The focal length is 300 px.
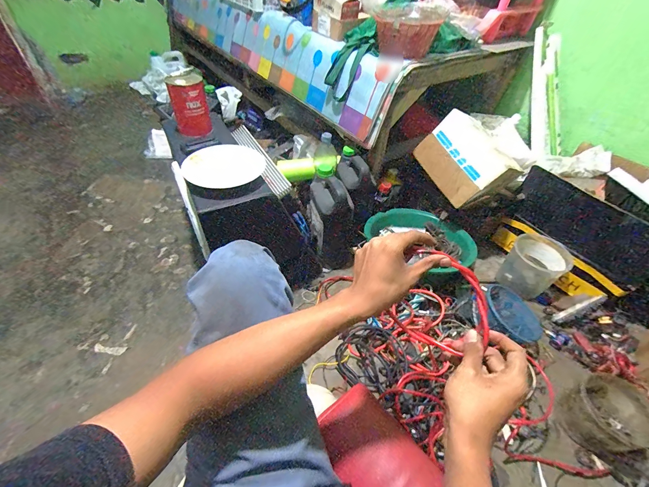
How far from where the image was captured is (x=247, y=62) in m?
1.291

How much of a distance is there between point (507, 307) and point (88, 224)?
148.0 centimetres

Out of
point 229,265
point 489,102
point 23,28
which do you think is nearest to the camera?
point 229,265

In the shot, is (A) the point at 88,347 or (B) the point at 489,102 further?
(B) the point at 489,102

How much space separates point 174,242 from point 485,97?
1.304 m

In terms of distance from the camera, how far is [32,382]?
2.478ft

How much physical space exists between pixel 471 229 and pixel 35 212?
162.7 cm

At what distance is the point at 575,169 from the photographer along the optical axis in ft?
3.303

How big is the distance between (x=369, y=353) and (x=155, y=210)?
100.2 centimetres

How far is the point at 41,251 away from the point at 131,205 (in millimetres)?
330

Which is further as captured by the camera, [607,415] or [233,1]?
[233,1]

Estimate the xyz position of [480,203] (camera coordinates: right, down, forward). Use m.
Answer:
(0.565, -0.143, 1.075)

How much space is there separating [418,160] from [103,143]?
1472mm

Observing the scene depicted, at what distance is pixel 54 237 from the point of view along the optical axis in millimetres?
1088

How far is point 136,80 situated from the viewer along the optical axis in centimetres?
190.6

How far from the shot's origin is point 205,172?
0.812 meters

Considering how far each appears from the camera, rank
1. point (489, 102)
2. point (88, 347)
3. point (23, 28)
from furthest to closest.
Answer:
point (23, 28) → point (489, 102) → point (88, 347)

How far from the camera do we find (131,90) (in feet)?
6.493

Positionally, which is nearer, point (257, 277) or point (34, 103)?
point (257, 277)

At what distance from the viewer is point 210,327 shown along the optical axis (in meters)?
0.404

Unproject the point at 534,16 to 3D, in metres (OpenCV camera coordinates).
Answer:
(0.724, -0.783, 1.025)

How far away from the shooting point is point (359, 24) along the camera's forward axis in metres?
0.948

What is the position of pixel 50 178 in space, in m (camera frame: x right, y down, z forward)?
(-1.258, -0.297, 1.364)
